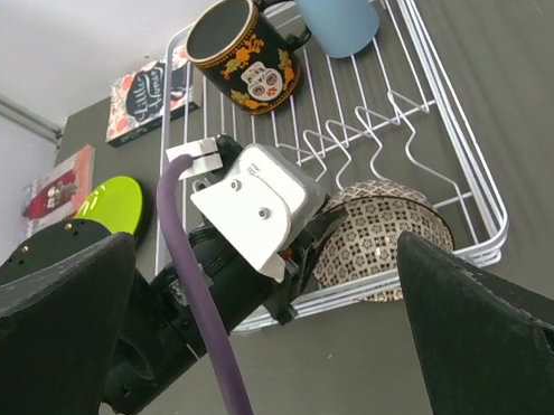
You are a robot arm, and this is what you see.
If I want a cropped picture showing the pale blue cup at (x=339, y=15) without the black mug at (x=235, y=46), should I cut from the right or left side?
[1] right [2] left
2
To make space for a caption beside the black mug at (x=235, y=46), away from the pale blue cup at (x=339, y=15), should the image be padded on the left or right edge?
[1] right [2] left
2
